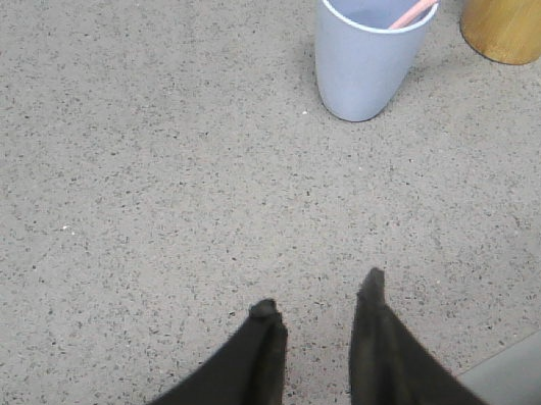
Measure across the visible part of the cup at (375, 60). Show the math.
True size ≈ 6.8 cm
Edges: (315, 60), (412, 60)
Size in the image = 412 - 315 = 97 px
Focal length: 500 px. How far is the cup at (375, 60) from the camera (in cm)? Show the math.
Depth = focal length · true size / size in the image = 500 · 6.8 / 97 = 35.1 cm
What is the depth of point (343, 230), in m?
0.36
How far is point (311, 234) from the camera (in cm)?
35.3
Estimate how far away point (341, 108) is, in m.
0.38
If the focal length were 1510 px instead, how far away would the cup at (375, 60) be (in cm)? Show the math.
Depth = focal length · true size / size in the image = 1510 · 6.8 / 97 = 105.9 cm
